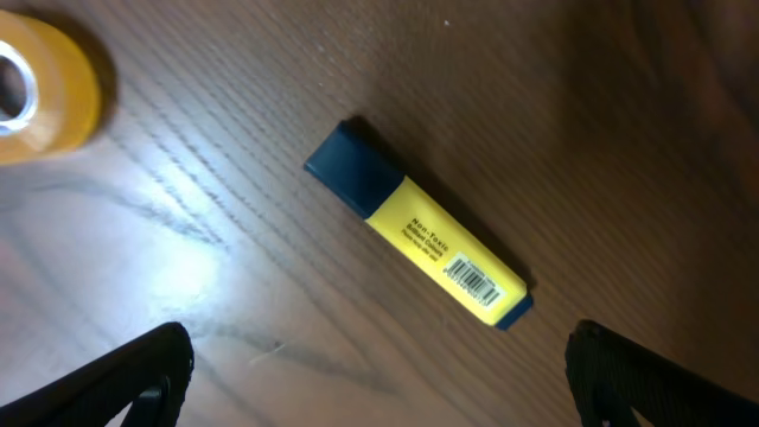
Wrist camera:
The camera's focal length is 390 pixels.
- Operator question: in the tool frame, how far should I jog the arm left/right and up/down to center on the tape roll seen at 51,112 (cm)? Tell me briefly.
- Go 11.9cm to the left and 4.6cm up.
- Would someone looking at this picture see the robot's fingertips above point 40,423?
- Yes.
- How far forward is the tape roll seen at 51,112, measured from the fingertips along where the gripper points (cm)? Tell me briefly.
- 6.9cm in the pointing direction.
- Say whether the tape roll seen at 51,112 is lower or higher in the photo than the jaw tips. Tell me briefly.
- The tape roll seen at 51,112 is higher in the photo.
